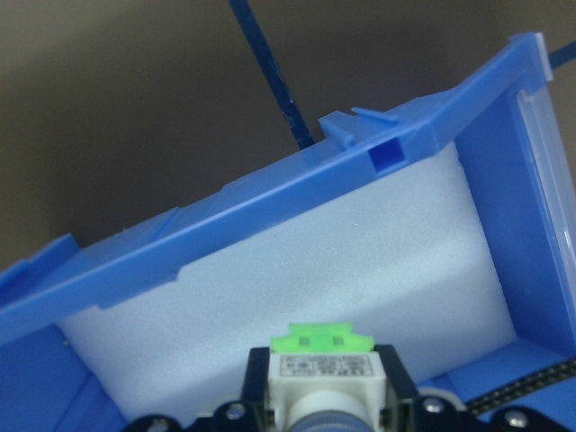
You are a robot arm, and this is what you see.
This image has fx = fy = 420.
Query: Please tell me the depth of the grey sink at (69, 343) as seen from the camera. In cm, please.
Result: I don't see any grey sink in this image.
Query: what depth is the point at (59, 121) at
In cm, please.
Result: 26.0 cm
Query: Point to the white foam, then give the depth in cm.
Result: (316, 261), 27.3 cm
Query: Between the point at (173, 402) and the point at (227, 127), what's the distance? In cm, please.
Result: 19.5 cm
